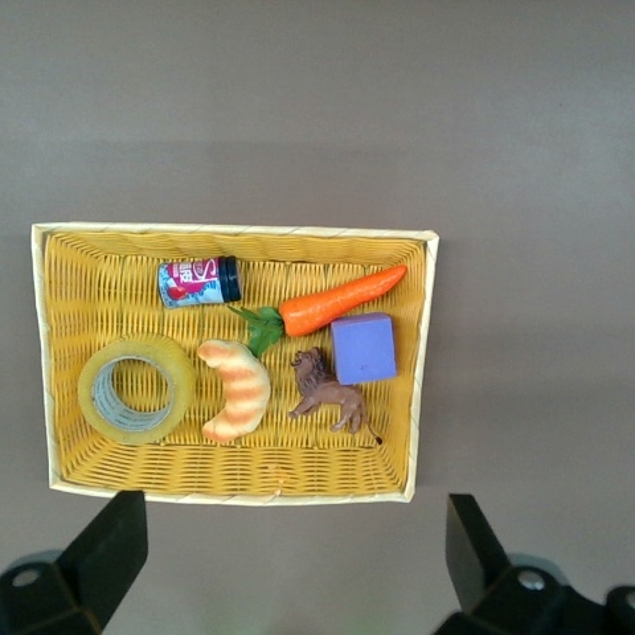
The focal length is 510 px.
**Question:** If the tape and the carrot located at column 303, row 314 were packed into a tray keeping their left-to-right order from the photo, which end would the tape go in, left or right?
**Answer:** left

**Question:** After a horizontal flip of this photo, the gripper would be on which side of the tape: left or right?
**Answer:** left

